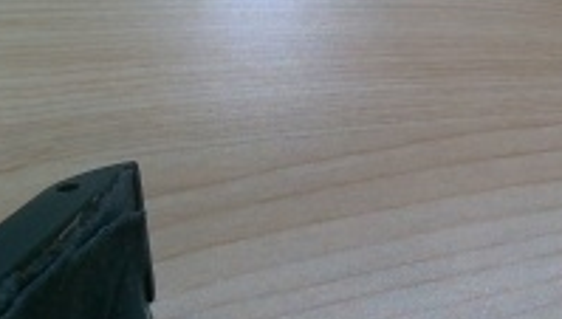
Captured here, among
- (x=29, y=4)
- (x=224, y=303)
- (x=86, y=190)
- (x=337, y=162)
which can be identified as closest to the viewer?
(x=86, y=190)

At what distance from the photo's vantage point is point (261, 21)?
0.17m

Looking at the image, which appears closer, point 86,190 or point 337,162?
point 86,190

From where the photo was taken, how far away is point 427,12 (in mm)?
186

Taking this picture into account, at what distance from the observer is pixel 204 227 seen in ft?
0.42

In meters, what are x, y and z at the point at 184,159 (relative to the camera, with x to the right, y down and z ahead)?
(-0.020, 0.000, 0.140)

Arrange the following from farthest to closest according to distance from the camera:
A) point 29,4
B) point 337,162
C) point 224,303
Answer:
point 29,4 → point 337,162 → point 224,303

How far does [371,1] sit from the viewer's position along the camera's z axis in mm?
185

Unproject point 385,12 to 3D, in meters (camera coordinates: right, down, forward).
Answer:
(0.032, -0.044, 0.183)

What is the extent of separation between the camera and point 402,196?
0.14 m

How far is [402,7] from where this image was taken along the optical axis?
0.18 metres

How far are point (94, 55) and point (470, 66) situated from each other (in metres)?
0.10

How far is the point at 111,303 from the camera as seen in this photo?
0.270 feet

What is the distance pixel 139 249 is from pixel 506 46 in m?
0.14

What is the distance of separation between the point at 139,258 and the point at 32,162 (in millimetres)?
58

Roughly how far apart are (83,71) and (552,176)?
117mm

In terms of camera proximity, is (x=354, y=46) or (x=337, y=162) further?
(x=354, y=46)

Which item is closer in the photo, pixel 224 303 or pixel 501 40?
pixel 224 303

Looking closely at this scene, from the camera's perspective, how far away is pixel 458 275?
0.13 m

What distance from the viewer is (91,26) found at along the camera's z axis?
0.16 m

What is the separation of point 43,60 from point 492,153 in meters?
0.11

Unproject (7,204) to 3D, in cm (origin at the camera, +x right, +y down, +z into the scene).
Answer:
(-5.2, 0.9, 12.9)

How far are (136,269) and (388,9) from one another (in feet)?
0.41
